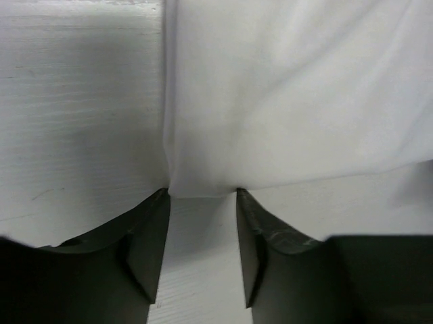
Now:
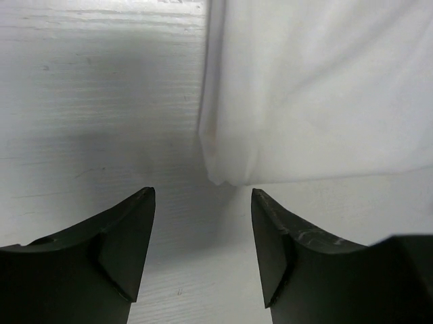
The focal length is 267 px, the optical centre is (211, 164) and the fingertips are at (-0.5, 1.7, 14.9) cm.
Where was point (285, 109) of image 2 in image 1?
[255, 113]
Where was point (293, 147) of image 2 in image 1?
[267, 151]
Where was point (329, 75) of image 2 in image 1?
[302, 77]
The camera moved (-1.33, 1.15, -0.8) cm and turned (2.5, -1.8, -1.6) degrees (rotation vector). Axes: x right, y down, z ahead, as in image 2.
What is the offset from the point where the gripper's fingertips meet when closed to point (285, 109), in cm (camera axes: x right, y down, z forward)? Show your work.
Same point in image 1: (255, 113)
Lens distortion: small
Without the rotation = (255, 113) rotated by (-2.5, 1.8, 1.6) degrees = (265, 126)
Parallax in x = 265 − 285 = -20 px
Pixels from centre = 265 − 211 = 54 px
Depth = (focal length × move right − pixels from centre × move ahead) ÷ parallax = (267 × (-1.33) − 54 × (-0.8)) ÷ (-20) = (-355.11 − (-43.2)) ÷ (-20) = -311.91 ÷ (-20) = 15.6 cm
Right of the camera = (x − centre x) × depth ÷ focal length = (285 − 211) × 15.6 ÷ 267 = 4.3 cm
Down from the camera = (y − centre y) × depth ÷ focal length = (109 − 164) × 15.6 ÷ 267 = -3.2 cm
From the fingertips = (right, down, depth) − fingertips = (4.3, -3.2, 15.6) − (-0.5, 1.7, 14.9) = (4.8, -4.9, 0.7) cm
Between the fingers? no
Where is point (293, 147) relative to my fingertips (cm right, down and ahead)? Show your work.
Same point in image 1: (267, 151)
Lens distortion: small
Without the rotation = (267, 151) rotated by (-2.5, 1.8, 1.6) degrees = (276, 164)
Parallax in x = 276 − 293 = -17 px
Pixels from centre = 276 − 211 = 65 px
Depth = (focal length × move right − pixels from centre × move ahead) ÷ parallax = (267 × (-1.33) − 65 × (-0.8)) ÷ (-17) = (-355.11 − (-52)) ÷ (-17) = -303.11 ÷ (-17) = 17.8 cm
Right of the camera = (x − centre x) × depth ÷ focal length = (293 − 211) × 17.8 ÷ 267 = 5.5 cm
Down from the camera = (y − centre y) × depth ÷ focal length = (147 − 164) × 17.8 ÷ 267 = -1.1 cm
From the fingertips = (right, down, depth) − fingertips = (5.5, -1.1, 17.8) − (-0.5, 1.7, 14.9) = (6.0, -2.8, 2.9) cm
Between the fingers? no
